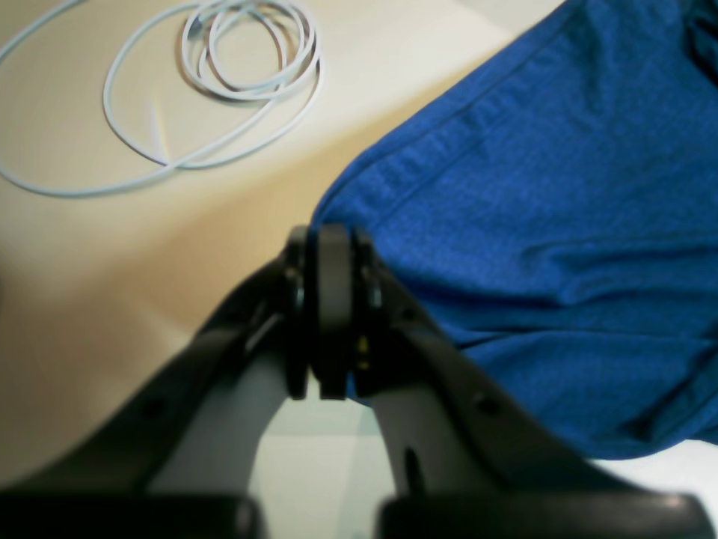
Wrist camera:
Prompt: Please report the distance between the lens and point x=677, y=408.
Response: 20.3 cm

Prompt: Tell me how far it is between point x=493, y=318 and point x=618, y=418.
Response: 7.3 cm

Prompt: Could you tell me how far apart point x=370, y=458 and point x=513, y=157 really are?
Response: 18.7 cm

Prompt: Point x=618, y=418 — depth?
Response: 20.7 cm

